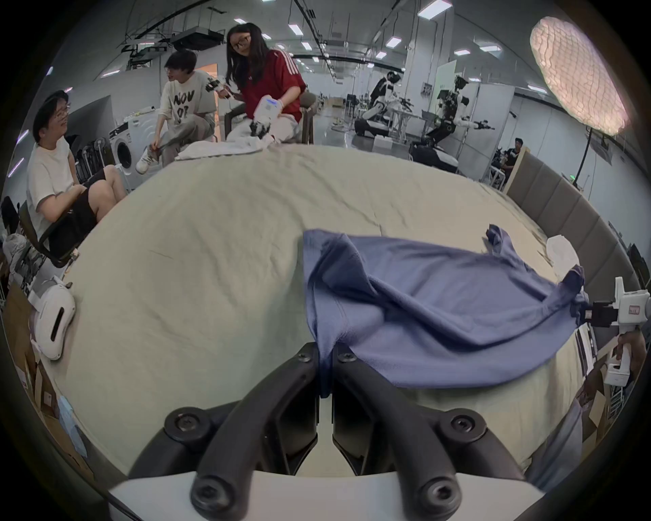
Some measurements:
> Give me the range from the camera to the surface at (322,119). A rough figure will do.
Around 447 centimeters.
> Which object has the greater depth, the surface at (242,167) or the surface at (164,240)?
The surface at (242,167).
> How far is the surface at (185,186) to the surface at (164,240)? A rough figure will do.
Around 28 centimeters.
